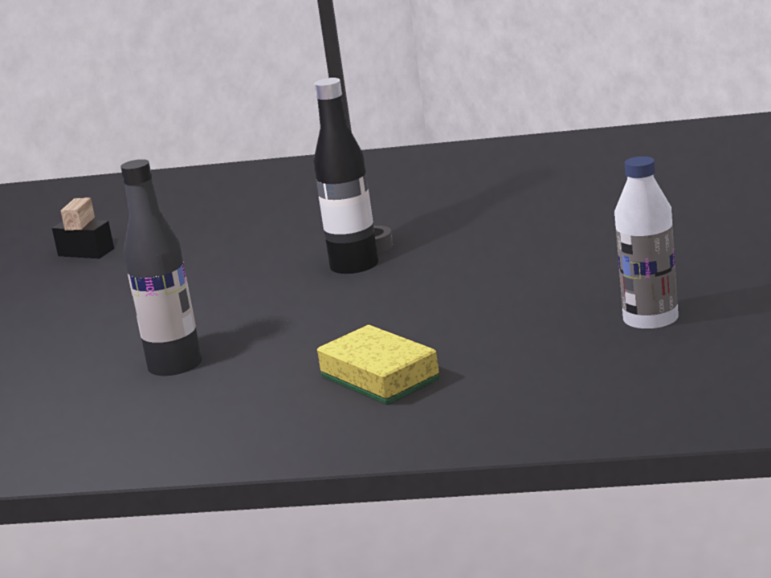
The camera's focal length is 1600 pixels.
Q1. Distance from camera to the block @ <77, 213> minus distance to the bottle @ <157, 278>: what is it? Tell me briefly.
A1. About 0.39 m further away.

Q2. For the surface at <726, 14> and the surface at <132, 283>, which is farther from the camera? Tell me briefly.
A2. The more distant is the surface at <726, 14>.

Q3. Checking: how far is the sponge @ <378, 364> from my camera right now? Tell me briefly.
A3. That's 1.60 m.

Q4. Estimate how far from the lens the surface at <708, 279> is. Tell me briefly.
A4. 1.77 m.

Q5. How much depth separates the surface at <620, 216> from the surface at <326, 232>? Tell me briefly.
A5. Approximately 0.28 m.

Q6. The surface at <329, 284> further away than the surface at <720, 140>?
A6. no

